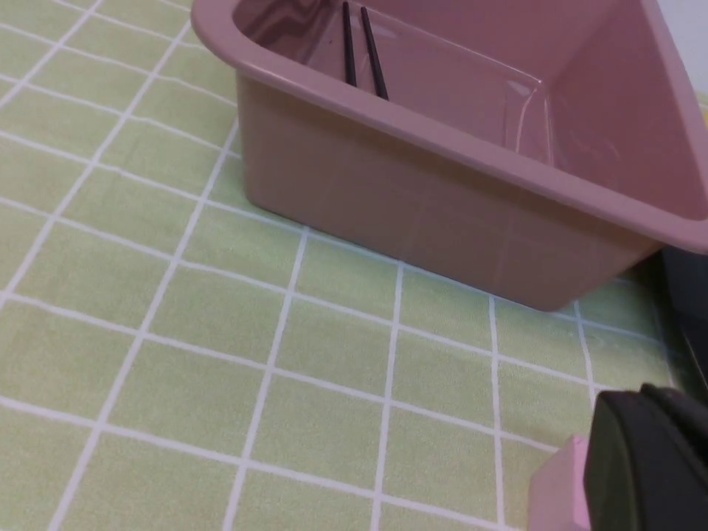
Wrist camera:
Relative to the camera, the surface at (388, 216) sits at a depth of 28.6 cm.
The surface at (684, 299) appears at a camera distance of 32.6 cm.
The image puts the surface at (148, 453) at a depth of 21.5 cm.
